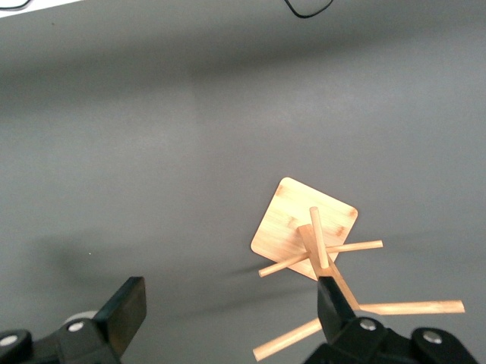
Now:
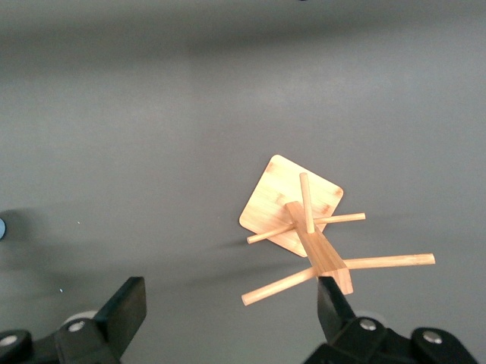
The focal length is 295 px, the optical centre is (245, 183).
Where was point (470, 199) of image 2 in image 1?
out of view
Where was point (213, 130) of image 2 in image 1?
[219, 155]
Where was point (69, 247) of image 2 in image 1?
[81, 278]
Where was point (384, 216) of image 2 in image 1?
[403, 236]
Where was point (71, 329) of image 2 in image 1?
on the gripper
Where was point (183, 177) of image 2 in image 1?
[191, 203]
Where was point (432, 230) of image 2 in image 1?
[456, 248]
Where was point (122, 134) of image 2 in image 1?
[129, 163]
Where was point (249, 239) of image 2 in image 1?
[261, 272]
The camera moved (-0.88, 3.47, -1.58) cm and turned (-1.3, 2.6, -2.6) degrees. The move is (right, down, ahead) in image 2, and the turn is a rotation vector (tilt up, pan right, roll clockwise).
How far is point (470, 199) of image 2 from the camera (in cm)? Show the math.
In image 1: out of view, so can't triangulate
Depth by eye ~ 58.9 cm
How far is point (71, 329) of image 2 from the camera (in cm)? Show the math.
In image 1: it moves with the camera, so can't triangulate
Depth by eye ~ 10.4 cm
